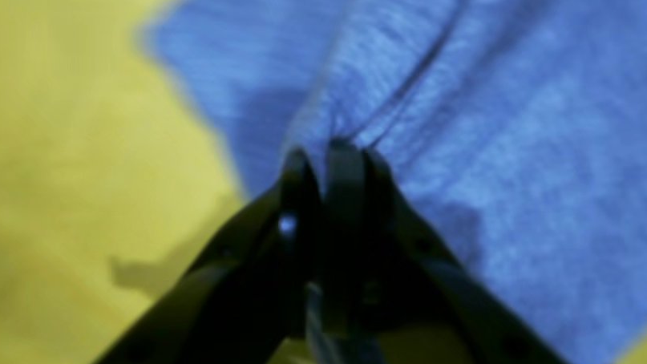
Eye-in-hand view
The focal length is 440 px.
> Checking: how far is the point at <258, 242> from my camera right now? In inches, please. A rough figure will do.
Around 4 in.
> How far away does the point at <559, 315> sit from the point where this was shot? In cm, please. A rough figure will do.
Around 16 cm.
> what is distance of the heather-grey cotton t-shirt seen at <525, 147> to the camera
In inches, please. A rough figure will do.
Around 7 in.
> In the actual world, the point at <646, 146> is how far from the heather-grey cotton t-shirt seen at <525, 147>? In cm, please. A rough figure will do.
Around 4 cm.
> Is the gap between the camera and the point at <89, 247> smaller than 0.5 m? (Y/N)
Y.
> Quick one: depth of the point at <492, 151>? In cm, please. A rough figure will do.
Around 17 cm.
